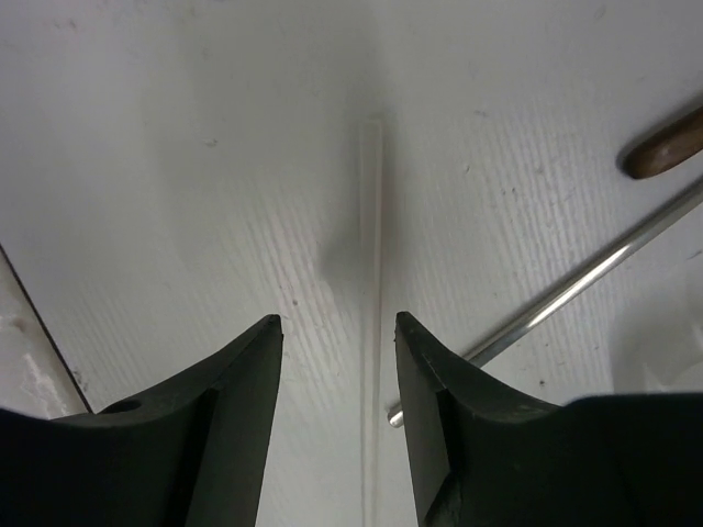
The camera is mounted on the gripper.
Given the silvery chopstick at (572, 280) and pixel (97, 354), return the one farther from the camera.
My answer is pixel (97, 354).
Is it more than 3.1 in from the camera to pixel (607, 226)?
yep
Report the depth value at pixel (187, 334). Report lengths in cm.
Looks like 19.6 cm.
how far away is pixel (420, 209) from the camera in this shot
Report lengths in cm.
16.3 cm, roughly.
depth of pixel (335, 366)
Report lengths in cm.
Close to 19.0 cm.
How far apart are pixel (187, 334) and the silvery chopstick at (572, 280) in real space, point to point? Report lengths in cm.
About 16.3 cm, straight-line.
